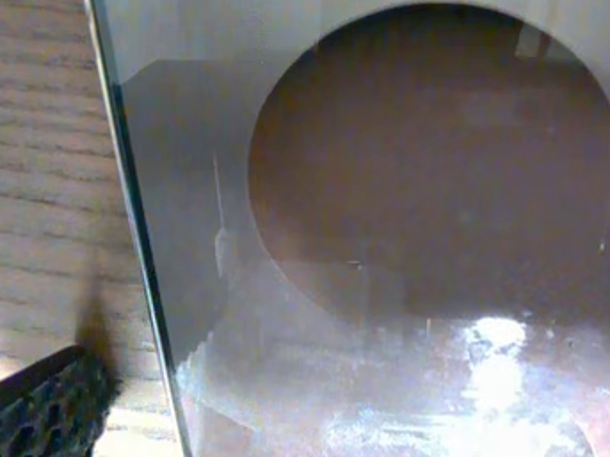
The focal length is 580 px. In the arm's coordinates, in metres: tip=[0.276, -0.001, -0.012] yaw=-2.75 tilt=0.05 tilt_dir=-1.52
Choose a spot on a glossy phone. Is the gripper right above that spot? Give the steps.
Glossy phone: pixel (436, 214)
Going straight down, the gripper lands at: (383, 382)
Offset right in the image ≈ 0.007 m
Offset up in the image ≈ 0.036 m
Image right, in the arm's axes = (cos(yaw), sin(yaw)) = (cos(-2.75), sin(-2.75)) = (-0.924, -0.382)
Image up, in the arm's axes = (-sin(yaw), cos(yaw)) = (0.382, -0.924)
Move = offset right × image right + offset up × image up = 0.007 × (-0.924, -0.382) + 0.036 × (0.382, -0.924) = (0.007, -0.036) m
Goal = tip + move = (0.276, -0.001) + (0.007, -0.036) = (0.283, -0.037) m
Length of the move = √(0.007² + (-0.036)²) = 0.037 m
Lined up (within 0.02 m)? 0.037 ≥ 0.02, so no
